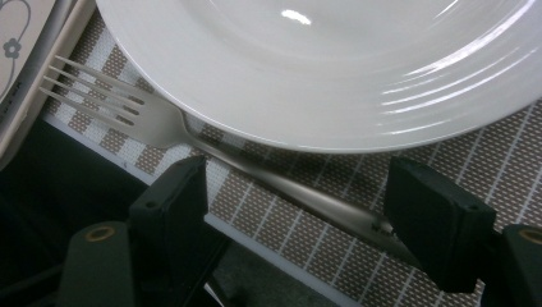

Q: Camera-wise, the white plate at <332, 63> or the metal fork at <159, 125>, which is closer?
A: That's the white plate.
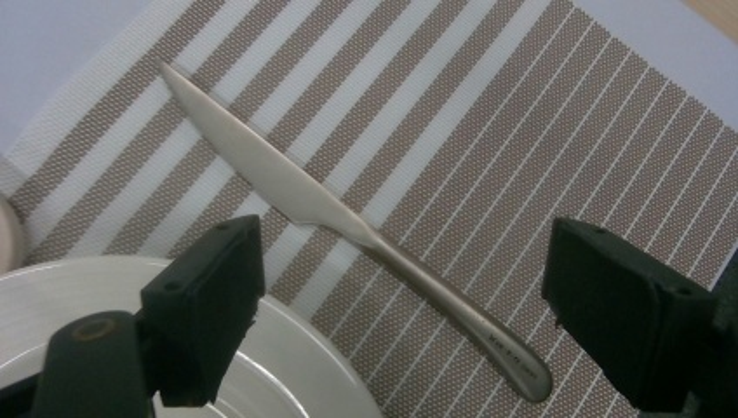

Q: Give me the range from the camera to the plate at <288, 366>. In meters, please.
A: The depth is 0.138 metres.
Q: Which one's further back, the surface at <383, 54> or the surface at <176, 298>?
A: the surface at <383, 54>
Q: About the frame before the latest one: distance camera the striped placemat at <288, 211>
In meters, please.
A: I'd estimate 0.124 metres.
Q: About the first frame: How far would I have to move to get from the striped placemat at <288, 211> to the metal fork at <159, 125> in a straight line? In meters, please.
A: 0.076 metres
